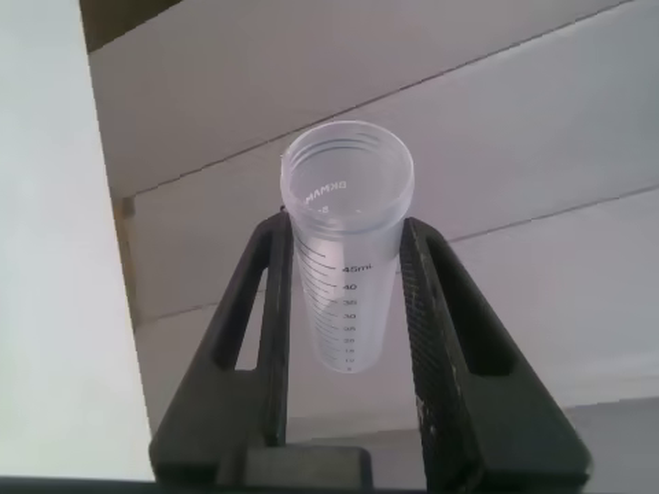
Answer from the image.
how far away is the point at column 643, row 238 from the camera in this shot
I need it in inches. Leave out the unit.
34.6

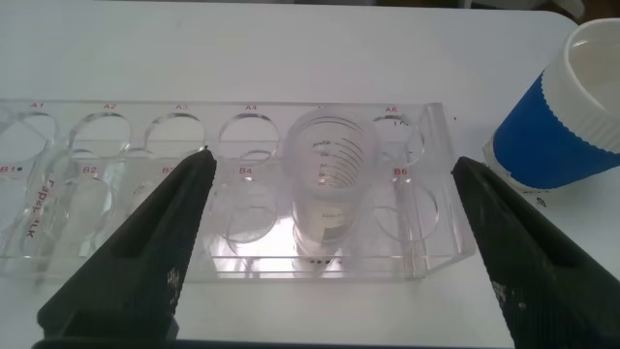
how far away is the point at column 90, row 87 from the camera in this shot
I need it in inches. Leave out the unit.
9.7

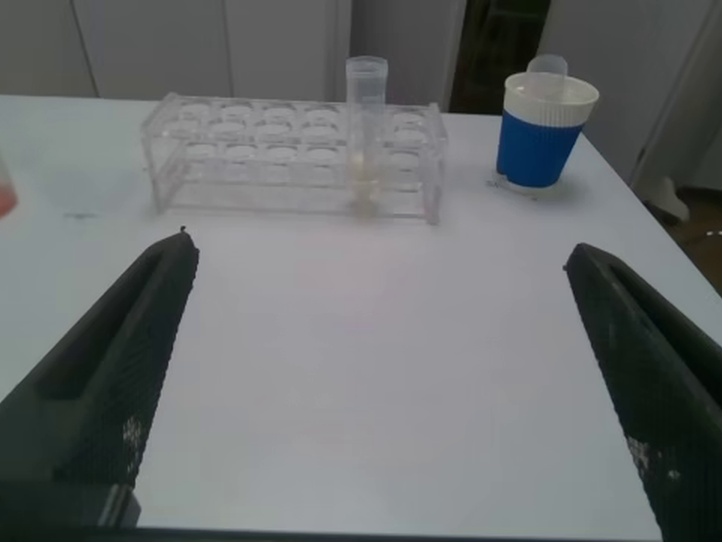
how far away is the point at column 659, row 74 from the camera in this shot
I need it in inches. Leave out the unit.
56.5

